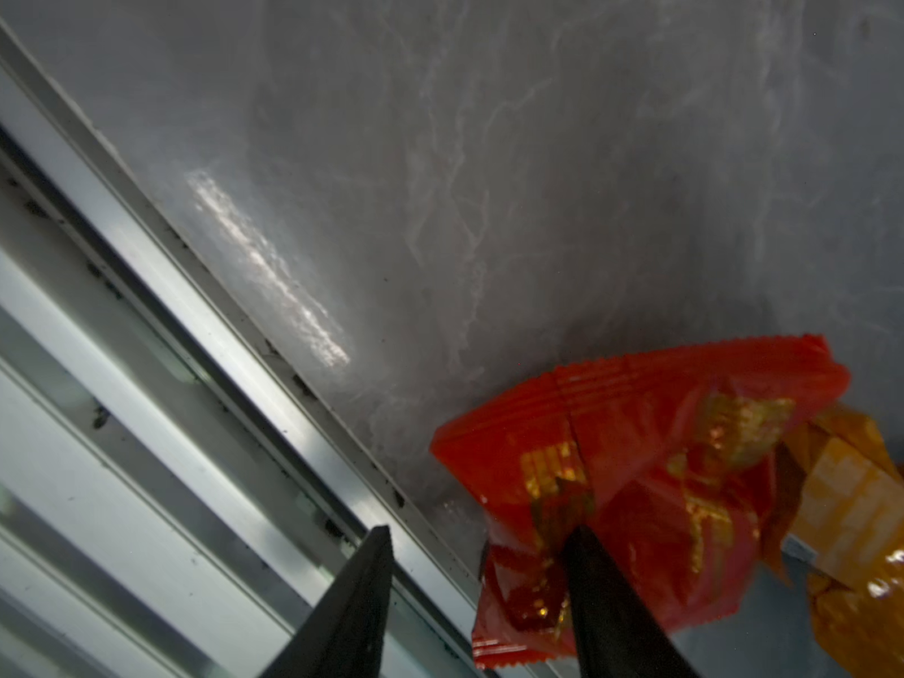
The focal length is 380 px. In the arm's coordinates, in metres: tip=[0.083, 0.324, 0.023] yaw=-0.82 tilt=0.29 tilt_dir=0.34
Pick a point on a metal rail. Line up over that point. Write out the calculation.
Metal rail: pixel (183, 352)
Where the gripper would land: (468, 512)
Offset right in the picture ≈ -0.076 m
Offset up in the picture ≈ 0.042 m
Picture right, in the arm's axes = (cos(yaw), sin(yaw)) = (cos(-0.82), sin(-0.82)) = (0.682, -0.731)
Picture up, in the arm's axes = (-sin(yaw), cos(yaw)) = (0.731, 0.682)
Move = offset right × picture right + offset up × picture up = -0.076 × (0.682, -0.731) + 0.042 × (0.731, 0.682) = (-0.021, 0.084) m
Target = tip + move = (0.083, 0.324) + (-0.021, 0.084) = (0.062, 0.408) m
Length of the move = √((-0.021)² + 0.084²) = 0.087 m
Already lined up (within 0.02 m)? 0.087 ≥ 0.02, so no
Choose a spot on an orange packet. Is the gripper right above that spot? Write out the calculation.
Orange packet: pixel (888, 546)
Where the gripper would land: (468, 512)
Offset right in the picture ≈ 0.116 m
Offset up in the picture ≈ -0.009 m
Picture right, in the arm's axes = (cos(yaw), sin(yaw)) = (cos(-0.82), sin(-0.82)) = (0.682, -0.731)
Picture up, in the arm's axes = (-sin(yaw), cos(yaw)) = (0.731, 0.682)
Move = offset right × picture right + offset up × picture up = 0.116 × (0.682, -0.731) + (-0.009) × (0.731, 0.682) = (0.073, -0.091) m
Target = tip + move = (0.083, 0.324) + (0.073, -0.091) = (0.156, 0.233) m
Length of the move = √(0.073² + (-0.091)²) = 0.117 m
Lined up (within 0.02 m)? 0.117 ≥ 0.02, so no
